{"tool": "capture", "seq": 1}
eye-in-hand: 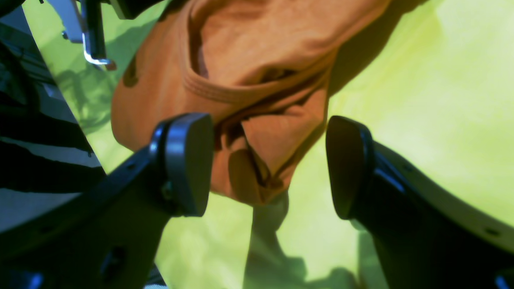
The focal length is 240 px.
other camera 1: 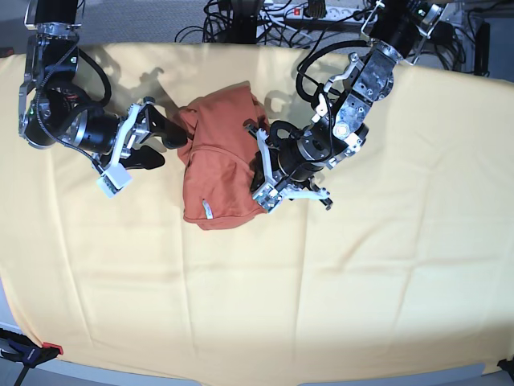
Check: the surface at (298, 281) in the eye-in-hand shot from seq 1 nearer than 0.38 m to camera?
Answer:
yep
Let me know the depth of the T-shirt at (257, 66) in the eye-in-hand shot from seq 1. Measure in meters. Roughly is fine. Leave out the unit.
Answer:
0.15
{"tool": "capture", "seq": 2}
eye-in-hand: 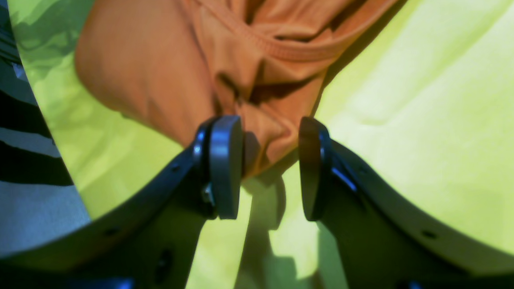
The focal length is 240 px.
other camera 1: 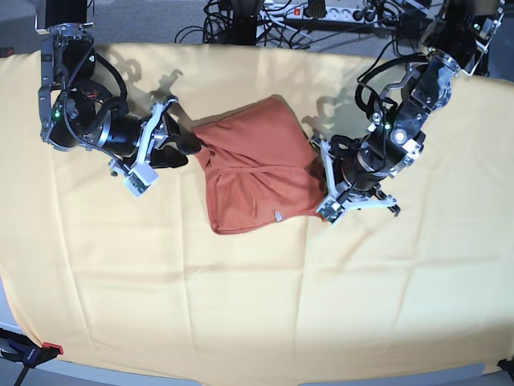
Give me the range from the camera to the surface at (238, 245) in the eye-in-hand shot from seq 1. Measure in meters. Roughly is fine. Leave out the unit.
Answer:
0.19
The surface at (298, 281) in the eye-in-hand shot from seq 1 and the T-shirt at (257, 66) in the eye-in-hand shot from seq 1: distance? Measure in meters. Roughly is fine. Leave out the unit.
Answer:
0.15
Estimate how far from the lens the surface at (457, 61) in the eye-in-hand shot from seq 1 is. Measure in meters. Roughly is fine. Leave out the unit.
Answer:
0.16
